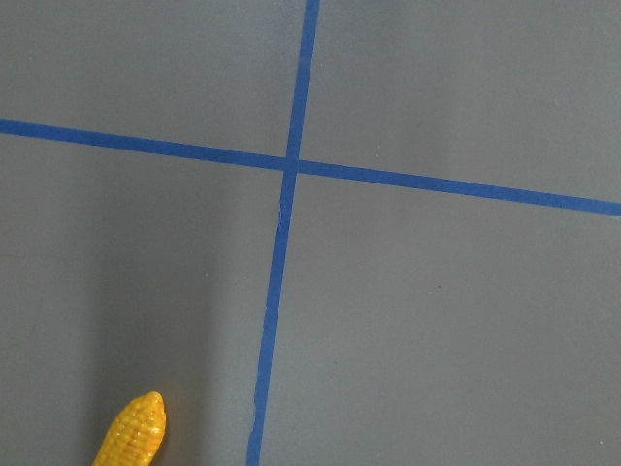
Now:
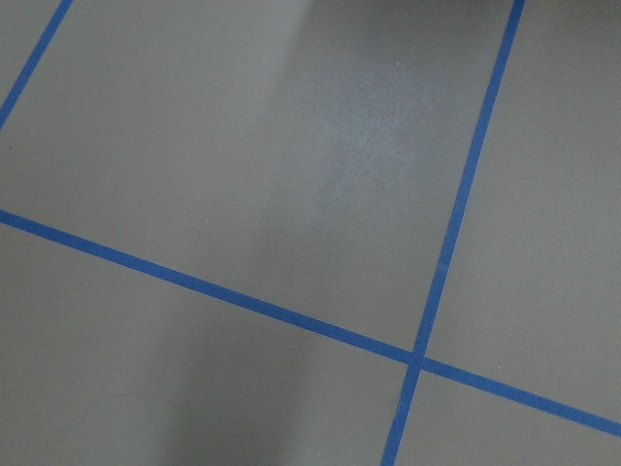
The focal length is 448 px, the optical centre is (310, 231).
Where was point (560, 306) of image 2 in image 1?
[435, 79]
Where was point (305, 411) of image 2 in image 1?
[185, 236]
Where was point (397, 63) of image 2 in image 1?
out of view
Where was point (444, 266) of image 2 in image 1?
[307, 59]
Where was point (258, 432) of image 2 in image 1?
[142, 265]
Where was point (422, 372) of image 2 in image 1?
[299, 175]
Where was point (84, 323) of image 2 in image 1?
out of view
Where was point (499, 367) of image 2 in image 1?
[377, 155]
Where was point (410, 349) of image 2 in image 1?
[284, 154]
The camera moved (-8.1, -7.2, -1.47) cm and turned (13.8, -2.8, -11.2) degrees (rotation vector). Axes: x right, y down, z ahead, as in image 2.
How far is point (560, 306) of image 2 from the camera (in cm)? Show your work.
In image 1: (435, 79)
Lens distortion: small
Without the rotation = (435, 79) rotated by (-13.8, 2.8, 11.2) degrees = (469, 218)
Parallax in x = 469 - 560 = -91 px
Pixels from centre = 469 - 310 = 159 px
Depth = (focal length · move right - pixels from centre · move ahead) / parallax = (448 · (-8.1) - 159 · (-1.47)) / (-91) = (-3628.8 - (-233.73)) / (-91) = -3395.07 / (-91) = 37.3 cm
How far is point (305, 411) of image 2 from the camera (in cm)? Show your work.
In image 1: (185, 236)
Lens distortion: small
Without the rotation = (185, 236) rotated by (-13.8, 2.8, 11.2) degrees = (196, 322)
Parallax in x = 196 - 305 = -109 px
Pixels from centre = 196 - 310 = -114 px
Depth = (focal length · move right - pixels from centre · move ahead) / parallax = (448 · (-8.1) - (-114) · (-1.47)) / (-109) = (-3628.8 - 167.58) / (-109) = -3796.38 / (-109) = 34.8 cm
